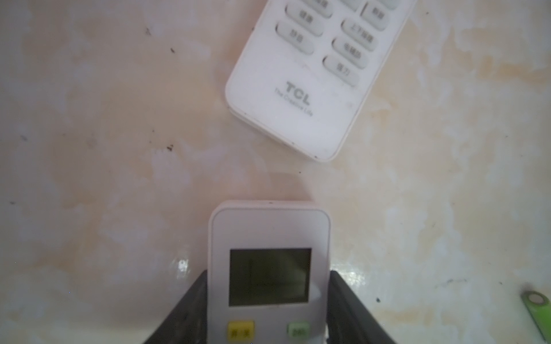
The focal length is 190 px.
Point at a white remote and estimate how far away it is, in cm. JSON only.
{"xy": [316, 50], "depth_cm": 8.0}
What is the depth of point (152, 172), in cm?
9.0
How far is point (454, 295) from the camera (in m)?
0.12
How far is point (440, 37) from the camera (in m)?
0.10
